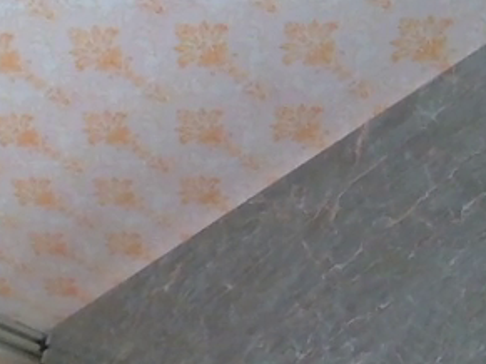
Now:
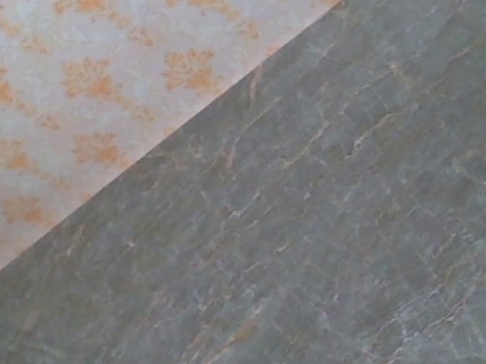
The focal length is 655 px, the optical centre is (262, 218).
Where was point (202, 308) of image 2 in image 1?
[300, 356]
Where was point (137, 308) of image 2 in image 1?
[233, 349]
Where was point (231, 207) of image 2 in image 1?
[333, 260]
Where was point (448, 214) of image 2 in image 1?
out of view
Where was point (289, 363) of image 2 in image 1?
out of view
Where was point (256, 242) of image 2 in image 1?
[357, 297]
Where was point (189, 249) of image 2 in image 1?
[288, 297]
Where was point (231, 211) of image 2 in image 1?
[333, 263]
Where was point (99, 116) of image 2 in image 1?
[207, 161]
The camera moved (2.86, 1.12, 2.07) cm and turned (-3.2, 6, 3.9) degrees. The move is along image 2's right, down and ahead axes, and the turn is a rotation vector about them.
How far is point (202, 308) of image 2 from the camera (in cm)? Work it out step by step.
In image 1: (300, 356)
Lens distortion: small
With the camera's turn undone = (300, 356) rotated by (3.2, -6, -3.9) degrees = (239, 318)
Parallax in x = 239 - 202 = 37 px
Pixels from centre = 239 - 262 = -23 px
Depth = (focal length * move right - pixels from centre * move ahead) / parallax = (655 * 2.86 - (-23) * 2.07) / 37 = (1873.3 - (-47.61)) / 37 = 1920.91 / 37 = 51.9 cm
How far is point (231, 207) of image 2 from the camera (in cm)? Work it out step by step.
In image 1: (333, 260)
Lens distortion: small
With the camera's turn undone = (333, 260) rotated by (3.2, -6, -3.9) degrees = (266, 221)
Parallax in x = 266 - 231 = 35 px
Pixels from centre = 266 - 262 = 4 px
Depth = (focal length * move right - pixels from centre * move ahead) / parallax = (655 * 2.86 - 4 * 2.07) / 35 = (1873.3 - 8.28) / 35 = 1865.02 / 35 = 53.3 cm
